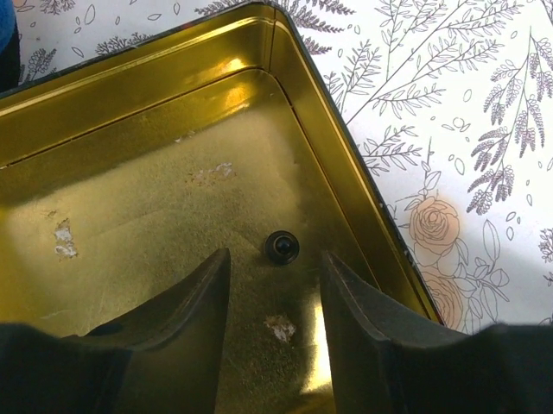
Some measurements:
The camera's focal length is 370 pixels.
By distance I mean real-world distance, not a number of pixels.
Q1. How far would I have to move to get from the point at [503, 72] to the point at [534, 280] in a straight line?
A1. 11.0 cm

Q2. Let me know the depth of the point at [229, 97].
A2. 17.9 cm

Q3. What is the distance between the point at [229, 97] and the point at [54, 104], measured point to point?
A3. 7.4 cm

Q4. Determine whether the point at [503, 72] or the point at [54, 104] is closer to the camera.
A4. The point at [54, 104]

